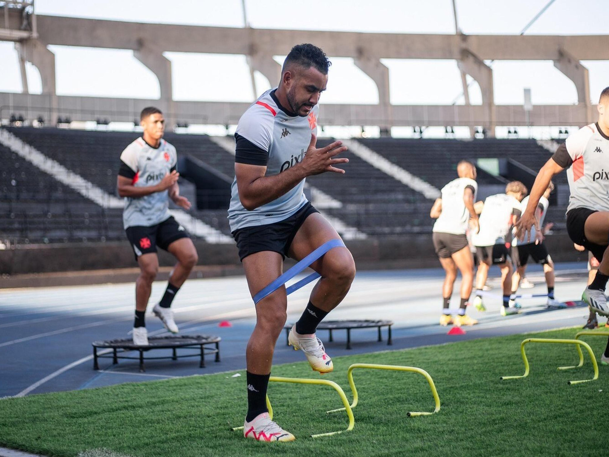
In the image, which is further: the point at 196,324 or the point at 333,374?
the point at 196,324

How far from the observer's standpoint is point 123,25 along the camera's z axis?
3455cm

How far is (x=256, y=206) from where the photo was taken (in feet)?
13.0

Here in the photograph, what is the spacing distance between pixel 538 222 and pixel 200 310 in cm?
677

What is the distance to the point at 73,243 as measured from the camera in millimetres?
22441

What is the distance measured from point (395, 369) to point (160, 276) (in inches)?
732

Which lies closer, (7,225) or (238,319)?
(238,319)

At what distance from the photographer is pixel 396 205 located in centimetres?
2968

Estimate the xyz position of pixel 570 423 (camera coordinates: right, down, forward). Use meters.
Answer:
(1.47, 1.07, 4.08)

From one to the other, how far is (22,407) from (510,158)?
32461 mm

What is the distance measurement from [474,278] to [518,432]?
56.5 ft

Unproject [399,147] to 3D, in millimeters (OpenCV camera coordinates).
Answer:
(4550, -3882, 35519)

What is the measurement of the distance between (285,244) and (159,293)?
1365 centimetres

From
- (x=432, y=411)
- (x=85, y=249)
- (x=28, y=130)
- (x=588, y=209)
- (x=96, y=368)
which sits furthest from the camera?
(x=28, y=130)

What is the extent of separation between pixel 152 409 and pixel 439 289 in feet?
40.8

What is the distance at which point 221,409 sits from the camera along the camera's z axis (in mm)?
5002

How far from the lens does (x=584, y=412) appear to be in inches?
170

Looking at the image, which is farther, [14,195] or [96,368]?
[14,195]

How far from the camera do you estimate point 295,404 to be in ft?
16.8

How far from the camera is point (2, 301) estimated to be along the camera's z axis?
1635cm

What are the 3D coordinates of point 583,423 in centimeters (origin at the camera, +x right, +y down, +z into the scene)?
(153, 107, 405)

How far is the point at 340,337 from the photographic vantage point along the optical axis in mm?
9764

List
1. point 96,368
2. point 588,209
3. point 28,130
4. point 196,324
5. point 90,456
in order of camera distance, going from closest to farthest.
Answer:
1. point 90,456
2. point 588,209
3. point 96,368
4. point 196,324
5. point 28,130
